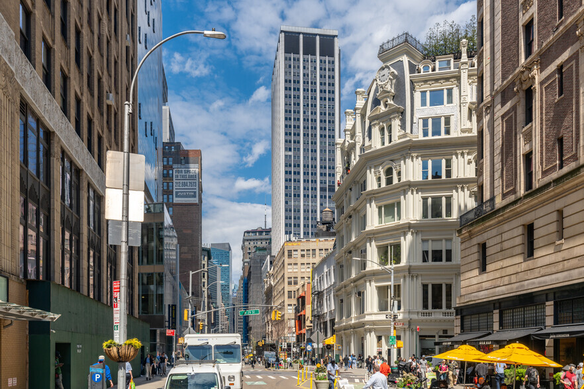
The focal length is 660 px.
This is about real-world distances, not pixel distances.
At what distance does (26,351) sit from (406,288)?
41.4 meters

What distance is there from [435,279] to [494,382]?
89.0ft

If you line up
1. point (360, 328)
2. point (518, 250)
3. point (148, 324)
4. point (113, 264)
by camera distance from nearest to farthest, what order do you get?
1. point (518, 250)
2. point (113, 264)
3. point (148, 324)
4. point (360, 328)

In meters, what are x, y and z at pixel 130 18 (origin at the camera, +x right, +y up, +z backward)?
(-13.14, 14.27, -53.22)

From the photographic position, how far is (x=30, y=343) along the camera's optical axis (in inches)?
897

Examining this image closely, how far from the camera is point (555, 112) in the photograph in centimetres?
2867

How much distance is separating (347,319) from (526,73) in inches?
1817

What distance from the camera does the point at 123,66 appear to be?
47750 mm

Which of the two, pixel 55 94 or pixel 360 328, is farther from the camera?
pixel 360 328

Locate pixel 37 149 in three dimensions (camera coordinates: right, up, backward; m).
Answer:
(-9.78, 1.72, -25.19)

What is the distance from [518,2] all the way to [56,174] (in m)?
24.2

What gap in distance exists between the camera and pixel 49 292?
2291 cm

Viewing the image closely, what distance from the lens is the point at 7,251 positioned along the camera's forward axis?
2056 cm

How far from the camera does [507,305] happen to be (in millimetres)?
32219

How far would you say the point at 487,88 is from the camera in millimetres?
37219

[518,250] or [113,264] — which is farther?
[113,264]

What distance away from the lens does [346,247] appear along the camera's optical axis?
73250 mm

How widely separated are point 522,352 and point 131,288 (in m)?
34.7

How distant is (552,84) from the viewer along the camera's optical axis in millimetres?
29125

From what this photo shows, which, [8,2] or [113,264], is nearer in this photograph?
[8,2]

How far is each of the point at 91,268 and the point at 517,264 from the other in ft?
72.1

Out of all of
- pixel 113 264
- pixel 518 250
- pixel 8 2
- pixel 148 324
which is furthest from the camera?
pixel 148 324

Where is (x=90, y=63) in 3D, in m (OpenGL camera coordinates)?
(-11.25, 7.33, -36.59)
